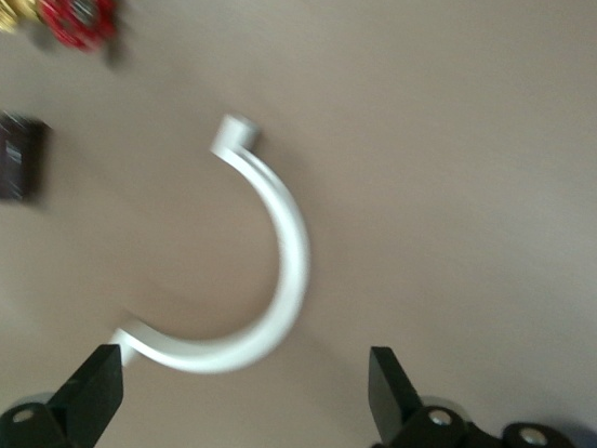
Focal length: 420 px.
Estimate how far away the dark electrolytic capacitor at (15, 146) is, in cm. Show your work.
Real size ~ 6.2 cm
Endpoints: (11, 200), (19, 114)
Size in the image = sqrt((19 - 11)**2 + (200 - 114)**2) = 86 px
Depth = focal length * real size / size in the image = 420 * 6.2 / 86 = 30.3 cm
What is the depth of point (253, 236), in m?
0.288
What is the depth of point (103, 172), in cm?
30.4
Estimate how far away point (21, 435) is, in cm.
9.6
